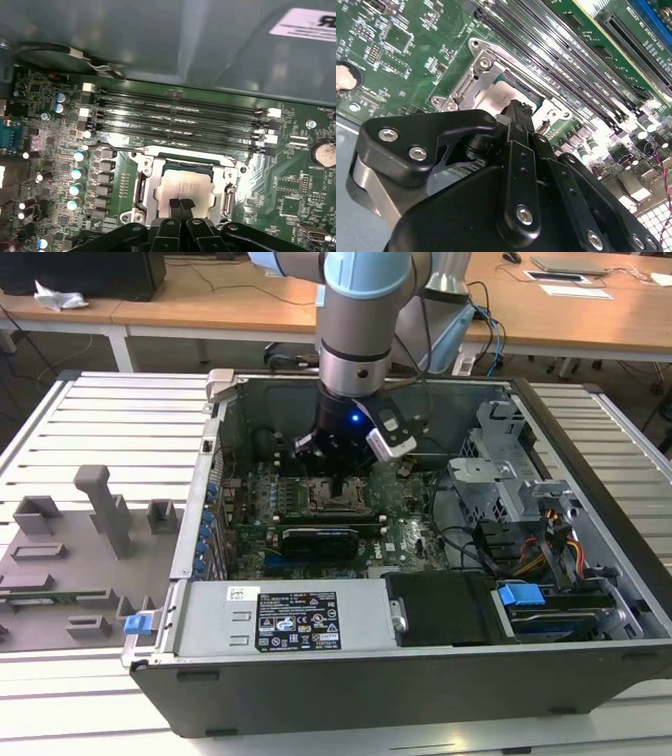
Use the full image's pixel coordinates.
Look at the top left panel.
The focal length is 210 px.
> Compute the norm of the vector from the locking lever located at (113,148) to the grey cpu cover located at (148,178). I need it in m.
Approx. 0.040 m.
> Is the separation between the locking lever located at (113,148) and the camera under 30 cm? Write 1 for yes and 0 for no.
1
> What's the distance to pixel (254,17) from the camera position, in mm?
Approx. 69 mm.
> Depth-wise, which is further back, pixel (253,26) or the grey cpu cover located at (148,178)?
The grey cpu cover located at (148,178).
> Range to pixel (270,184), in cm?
Approx. 17.7 cm.
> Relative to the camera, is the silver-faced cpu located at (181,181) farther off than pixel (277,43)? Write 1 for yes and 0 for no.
1
